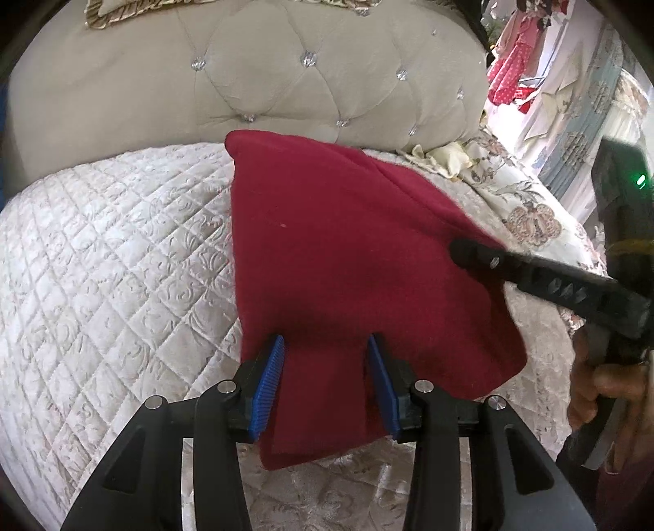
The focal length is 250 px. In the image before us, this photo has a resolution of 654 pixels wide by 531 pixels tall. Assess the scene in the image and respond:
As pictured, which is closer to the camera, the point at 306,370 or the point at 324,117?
the point at 306,370

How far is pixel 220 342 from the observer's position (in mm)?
153

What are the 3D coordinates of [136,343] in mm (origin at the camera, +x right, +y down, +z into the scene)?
(-131, 48, 131)

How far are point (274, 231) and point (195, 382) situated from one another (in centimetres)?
10.7

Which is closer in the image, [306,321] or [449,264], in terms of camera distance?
[306,321]

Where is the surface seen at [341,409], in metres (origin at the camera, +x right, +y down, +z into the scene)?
(0.006, 0.063, 0.105)

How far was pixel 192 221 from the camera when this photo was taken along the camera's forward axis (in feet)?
0.68

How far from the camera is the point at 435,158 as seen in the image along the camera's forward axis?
458 mm

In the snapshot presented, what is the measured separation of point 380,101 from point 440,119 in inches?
6.18

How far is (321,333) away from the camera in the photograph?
0.13 metres

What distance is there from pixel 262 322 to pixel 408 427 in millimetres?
88

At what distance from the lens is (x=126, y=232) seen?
0.589 feet

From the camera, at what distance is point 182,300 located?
162 millimetres

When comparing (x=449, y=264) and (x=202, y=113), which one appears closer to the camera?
(x=449, y=264)

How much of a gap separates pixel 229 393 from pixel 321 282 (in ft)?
0.28

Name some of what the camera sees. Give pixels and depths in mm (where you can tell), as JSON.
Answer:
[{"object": "floral cover", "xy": [536, 213], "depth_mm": 387}, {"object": "beige tufted headboard", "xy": [286, 82], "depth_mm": 280}, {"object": "white quilted bed", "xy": [102, 266]}, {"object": "dark red cloth", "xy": [348, 262], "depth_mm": 153}]

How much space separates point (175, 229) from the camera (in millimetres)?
197

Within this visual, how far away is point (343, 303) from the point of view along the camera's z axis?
0.463 feet
